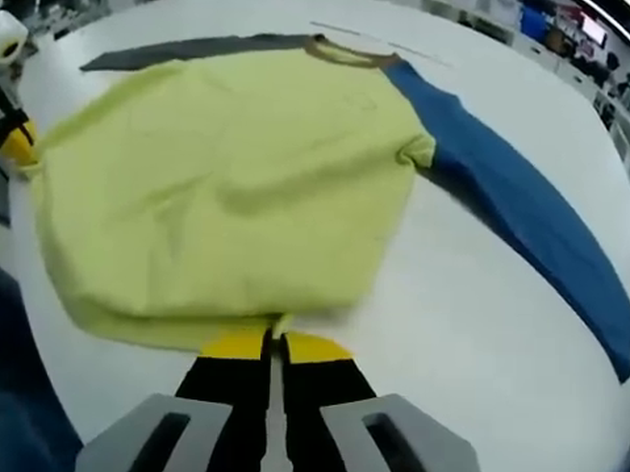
**Question:** The brown collar at column 347, row 51 further away than the thin pale strip at column 393, row 46?
[A] No [B] Yes
**Answer:** A

**Question:** Can you tell if the surface at column 293, row 128 is closer to the camera than the surface at column 445, row 72?
[A] Yes [B] No
**Answer:** A

**Question:** How far is it from the thin pale strip at column 393, row 46 over to the surface at column 293, row 128?
[A] 1400 mm [B] 151 mm [C] 666 mm [D] 317 mm
**Answer:** D

**Question:** How far apart are the brown collar at column 347, row 51 and the surface at column 270, row 179 in real space, point to point?
[A] 426 mm [B] 271 mm
**Answer:** B

**Question:** How far is the surface at column 388, row 150 from where the picture was taken?
[A] 283 mm [B] 189 mm
**Answer:** B

**Question:** How much farther from the camera is the surface at column 270, row 179 than the surface at column 117, row 253?
[A] 24 mm [B] 14 mm [C] 40 mm [D] 9 mm
**Answer:** C

**Question:** the depth at the surface at column 161, row 362?
[A] 435 mm [B] 869 mm [C] 109 mm [D] 218 mm
**Answer:** C

